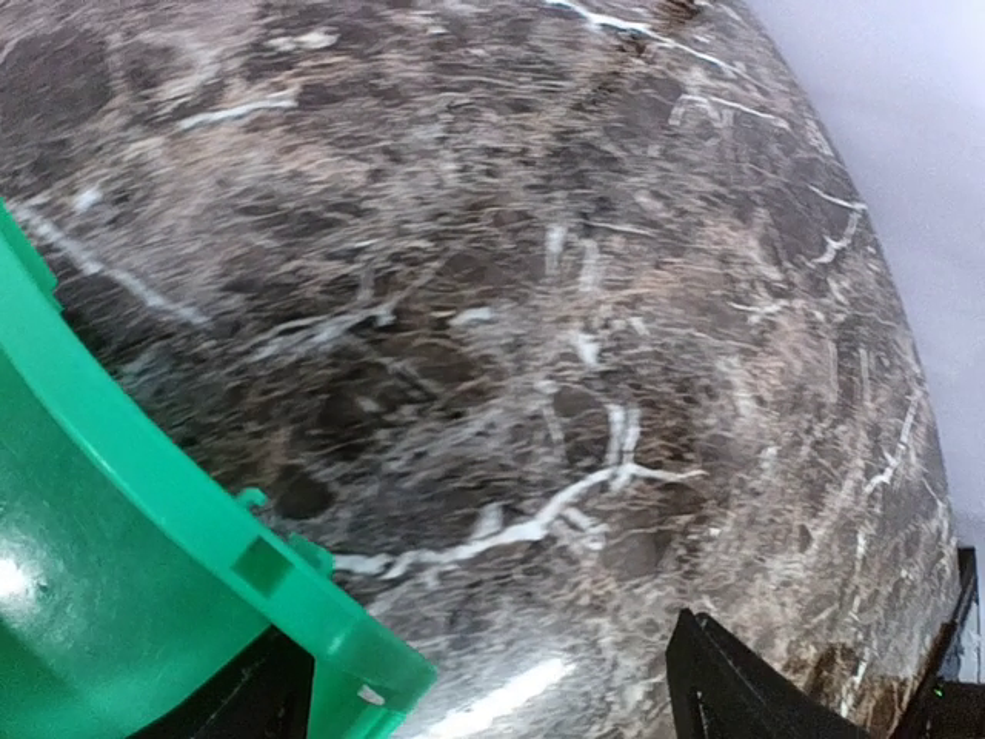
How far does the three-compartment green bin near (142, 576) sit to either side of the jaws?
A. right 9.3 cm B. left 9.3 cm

B.

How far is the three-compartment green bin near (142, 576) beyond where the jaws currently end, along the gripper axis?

1.9 cm

